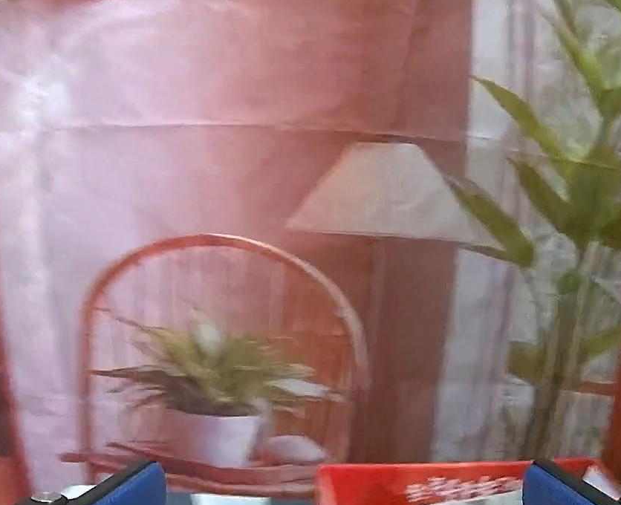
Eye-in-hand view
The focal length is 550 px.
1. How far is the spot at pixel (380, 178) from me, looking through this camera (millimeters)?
675 mm
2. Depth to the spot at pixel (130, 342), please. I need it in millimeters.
713 mm
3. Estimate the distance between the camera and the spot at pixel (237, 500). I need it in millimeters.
631 mm
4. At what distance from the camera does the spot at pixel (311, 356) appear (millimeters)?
713 mm
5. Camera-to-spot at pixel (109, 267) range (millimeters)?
696 mm
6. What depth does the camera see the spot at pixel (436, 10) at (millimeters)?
639 mm
